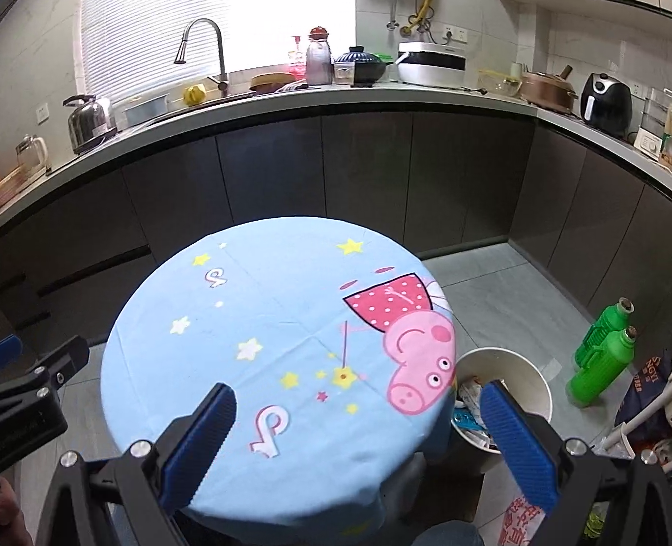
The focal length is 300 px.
What is the depth value of the cream round bin seen at [531, 380]? Tell me briefly. The camera is 16.7 inches from the cream round bin seen at [531, 380].
What is the depth value of the trash seen at [472, 404]? Tell me briefly. The camera is 18.2 inches from the trash seen at [472, 404].
What is the depth value of the dark kitchen counter seen at [174, 124]? Tell me briefly. The camera is 29.3 inches from the dark kitchen counter seen at [174, 124].
What is the depth value of the spot at pixel [549, 408]? Tell me briefly. The camera is 14.1 inches from the spot at pixel [549, 408].
What is the depth value of the printed plastic bag seen at [521, 527]? Tell me briefly. The camera is 17.7 inches from the printed plastic bag seen at [521, 527].
What is the depth value of the pink cartoon pig seen at [418, 355]? Tell me briefly. The camera is 14.0 inches from the pink cartoon pig seen at [418, 355].
Distance from camera: which is greater, the spot at pixel [530, 391] or the spot at pixel [215, 129]? Tell me briefly. The spot at pixel [215, 129] is further.
